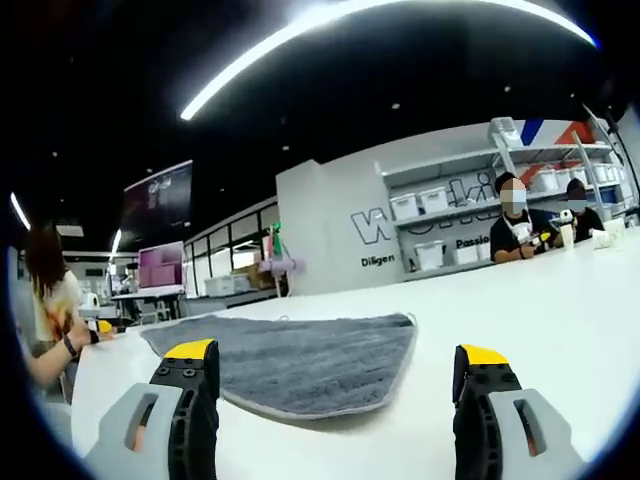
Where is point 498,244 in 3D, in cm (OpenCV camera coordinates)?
(111.8, -4.8, 110.9)

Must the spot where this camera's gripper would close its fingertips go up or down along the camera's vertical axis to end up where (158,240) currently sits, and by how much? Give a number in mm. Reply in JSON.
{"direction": "up", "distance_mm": 115}

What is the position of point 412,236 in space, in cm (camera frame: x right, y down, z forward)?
(103.2, -19.4, 260.2)

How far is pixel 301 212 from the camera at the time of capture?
10.268ft

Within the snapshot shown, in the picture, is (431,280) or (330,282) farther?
(330,282)

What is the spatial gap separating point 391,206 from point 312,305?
5.426 feet

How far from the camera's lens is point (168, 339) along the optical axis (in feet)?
1.160

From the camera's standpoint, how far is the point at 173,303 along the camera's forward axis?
915mm

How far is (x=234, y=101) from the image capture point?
168.7 cm

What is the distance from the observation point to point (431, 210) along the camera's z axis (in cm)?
196.9

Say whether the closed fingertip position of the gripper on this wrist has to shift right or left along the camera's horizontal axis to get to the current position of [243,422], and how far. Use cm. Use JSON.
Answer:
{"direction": "left", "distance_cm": 9.0}

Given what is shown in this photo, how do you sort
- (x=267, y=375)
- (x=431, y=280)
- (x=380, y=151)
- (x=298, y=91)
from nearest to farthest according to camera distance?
(x=267, y=375) < (x=431, y=280) < (x=298, y=91) < (x=380, y=151)

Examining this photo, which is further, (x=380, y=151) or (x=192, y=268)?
(x=192, y=268)

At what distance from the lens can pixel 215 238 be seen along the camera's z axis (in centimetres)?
503.5

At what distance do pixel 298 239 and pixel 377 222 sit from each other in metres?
1.175

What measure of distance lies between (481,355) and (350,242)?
114.72 inches

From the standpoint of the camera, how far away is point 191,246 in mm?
5413

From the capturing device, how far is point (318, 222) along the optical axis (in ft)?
9.961

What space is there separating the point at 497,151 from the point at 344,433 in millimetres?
2621

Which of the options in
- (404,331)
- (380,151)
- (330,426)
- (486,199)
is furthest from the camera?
(380,151)

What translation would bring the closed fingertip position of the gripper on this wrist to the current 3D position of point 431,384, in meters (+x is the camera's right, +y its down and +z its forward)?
(0.084, 0.072, 0.030)

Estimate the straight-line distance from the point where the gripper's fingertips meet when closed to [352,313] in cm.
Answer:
47.2

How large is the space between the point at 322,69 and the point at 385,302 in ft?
7.091

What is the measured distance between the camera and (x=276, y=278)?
2781 mm

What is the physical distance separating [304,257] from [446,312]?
276.5cm

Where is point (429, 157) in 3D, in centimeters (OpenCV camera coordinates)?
(135.0, -131.2, 252.6)

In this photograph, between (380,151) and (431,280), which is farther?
(380,151)
